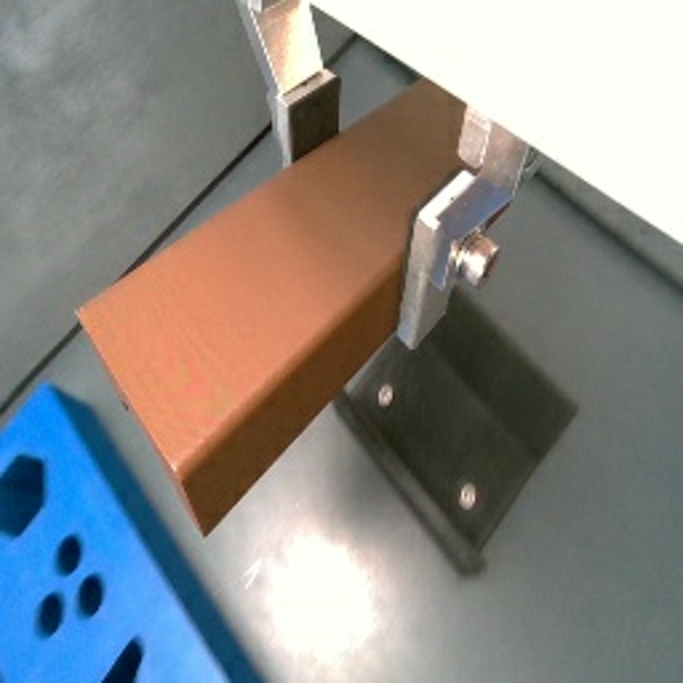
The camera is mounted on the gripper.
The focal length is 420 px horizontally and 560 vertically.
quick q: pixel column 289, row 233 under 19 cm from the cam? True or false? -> true
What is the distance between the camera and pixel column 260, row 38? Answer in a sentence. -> Along the camera's viewing axis, pixel column 260, row 38 is 13.2 cm out.
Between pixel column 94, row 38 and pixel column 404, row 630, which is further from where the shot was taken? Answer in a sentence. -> Between pixel column 404, row 630 and pixel column 94, row 38, the more distant from the lens is pixel column 94, row 38.
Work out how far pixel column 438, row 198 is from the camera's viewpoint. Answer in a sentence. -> From the viewpoint of this photo, pixel column 438, row 198 is 11.5 cm away.
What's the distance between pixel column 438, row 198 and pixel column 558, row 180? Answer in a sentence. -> The direct distance between pixel column 438, row 198 and pixel column 558, row 180 works out to 27.6 cm.
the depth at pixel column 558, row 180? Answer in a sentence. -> The camera sees pixel column 558, row 180 at a depth of 33.4 cm.
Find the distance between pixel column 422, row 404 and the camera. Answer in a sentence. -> Measured from the camera, pixel column 422, row 404 is 30.3 cm away.
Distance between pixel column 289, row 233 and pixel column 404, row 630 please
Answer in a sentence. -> The segment joining pixel column 289, row 233 and pixel column 404, row 630 has a length of 22.4 cm.
